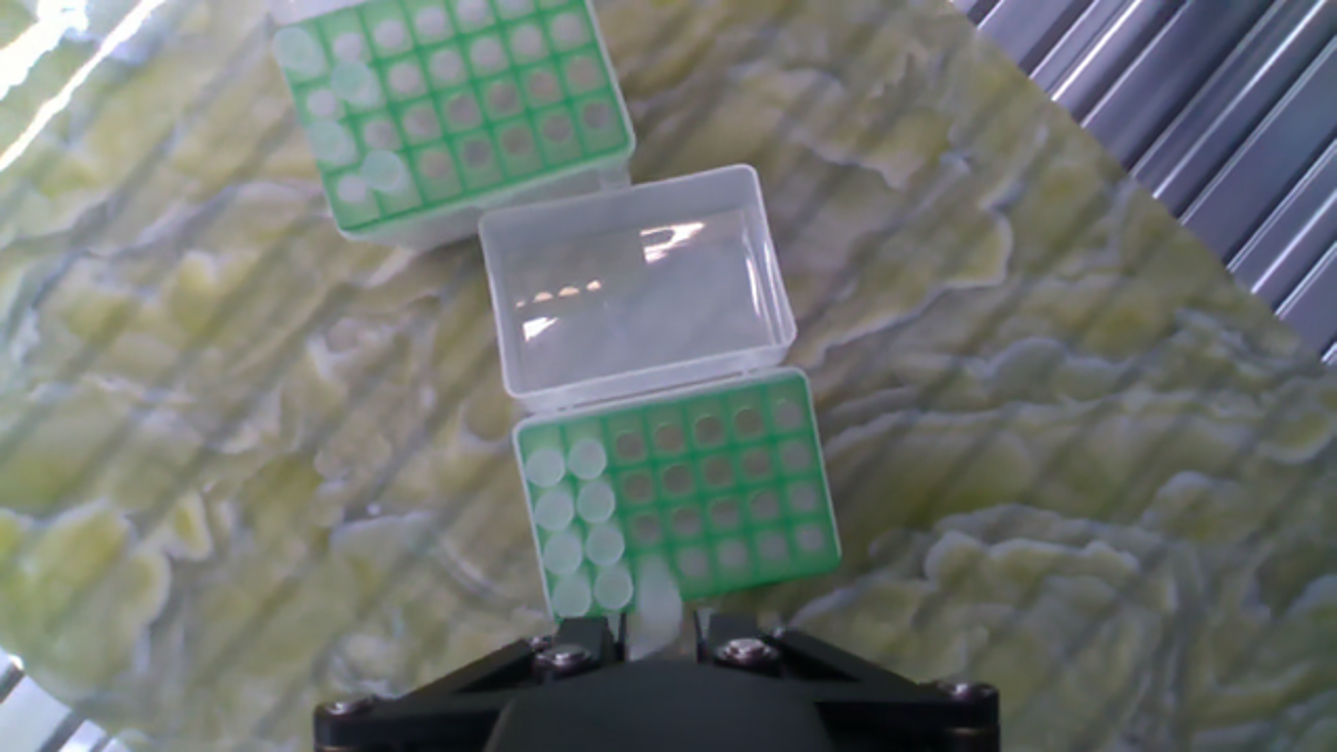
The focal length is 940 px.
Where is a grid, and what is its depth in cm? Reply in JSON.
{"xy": [456, 97], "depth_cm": 37.3}
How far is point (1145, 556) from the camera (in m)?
0.54
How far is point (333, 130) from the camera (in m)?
0.37
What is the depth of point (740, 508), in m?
0.39
